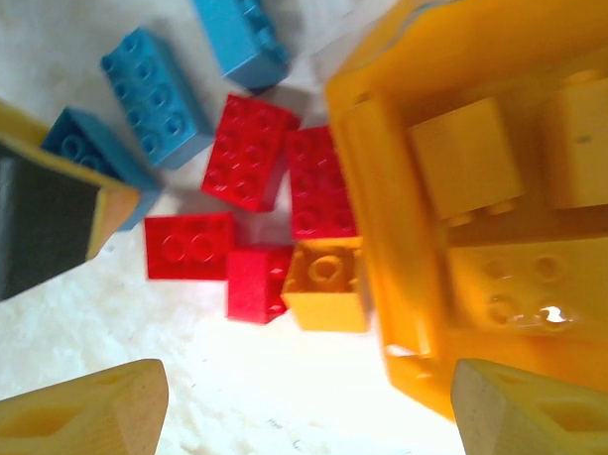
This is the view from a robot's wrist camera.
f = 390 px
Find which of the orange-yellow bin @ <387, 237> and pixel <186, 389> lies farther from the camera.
pixel <186, 389>
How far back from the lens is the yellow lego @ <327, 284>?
6.5 inches
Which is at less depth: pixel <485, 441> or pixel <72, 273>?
pixel <485, 441>
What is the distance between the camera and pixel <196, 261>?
7.3 inches
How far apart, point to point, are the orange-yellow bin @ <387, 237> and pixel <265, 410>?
4.9 inches
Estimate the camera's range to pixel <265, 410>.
8.0 inches
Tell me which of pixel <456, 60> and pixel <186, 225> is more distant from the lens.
pixel <186, 225>
